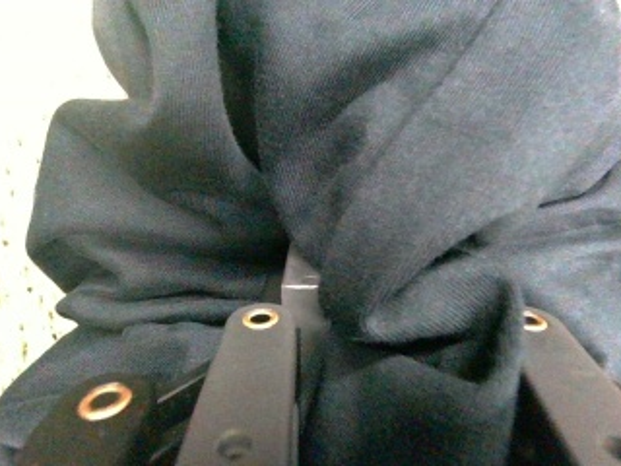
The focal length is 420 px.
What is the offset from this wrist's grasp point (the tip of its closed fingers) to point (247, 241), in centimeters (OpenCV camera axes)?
(-3.2, -0.4, 0.0)

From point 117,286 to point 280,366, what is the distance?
0.069 metres

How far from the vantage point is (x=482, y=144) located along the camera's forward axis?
73mm

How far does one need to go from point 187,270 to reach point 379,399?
68mm

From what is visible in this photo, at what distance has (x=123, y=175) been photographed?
109 mm

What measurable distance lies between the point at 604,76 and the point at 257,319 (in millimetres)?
82

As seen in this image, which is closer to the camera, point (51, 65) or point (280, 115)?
point (280, 115)

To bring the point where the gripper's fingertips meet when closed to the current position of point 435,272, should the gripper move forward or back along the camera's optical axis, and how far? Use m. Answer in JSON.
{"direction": "back", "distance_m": 0.037}

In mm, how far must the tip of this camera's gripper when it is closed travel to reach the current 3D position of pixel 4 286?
159

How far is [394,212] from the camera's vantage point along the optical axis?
2.87 inches

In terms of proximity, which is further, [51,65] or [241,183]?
[51,65]

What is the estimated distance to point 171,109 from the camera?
0.088 meters

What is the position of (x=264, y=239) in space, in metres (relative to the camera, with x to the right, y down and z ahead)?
(-0.012, 0.002, 0.113)

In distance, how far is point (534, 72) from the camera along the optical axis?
7.4cm

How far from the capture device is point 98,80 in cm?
20.0

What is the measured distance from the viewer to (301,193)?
9.0cm

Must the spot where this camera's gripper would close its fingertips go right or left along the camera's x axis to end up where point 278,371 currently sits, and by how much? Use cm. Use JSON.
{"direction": "left", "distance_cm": 2.0}

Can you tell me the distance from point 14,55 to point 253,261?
0.551 feet

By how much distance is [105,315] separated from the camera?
11.9cm

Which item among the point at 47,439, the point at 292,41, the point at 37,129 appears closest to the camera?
the point at 47,439

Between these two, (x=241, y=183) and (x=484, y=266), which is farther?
(x=241, y=183)

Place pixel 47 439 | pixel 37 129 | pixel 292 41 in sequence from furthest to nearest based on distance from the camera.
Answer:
pixel 37 129, pixel 292 41, pixel 47 439

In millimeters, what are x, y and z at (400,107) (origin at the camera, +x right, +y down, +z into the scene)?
(17, -24, 79)

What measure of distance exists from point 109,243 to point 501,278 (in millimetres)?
96

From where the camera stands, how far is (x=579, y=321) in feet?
0.292

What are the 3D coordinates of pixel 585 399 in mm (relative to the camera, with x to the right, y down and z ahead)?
(39, 24, 58)
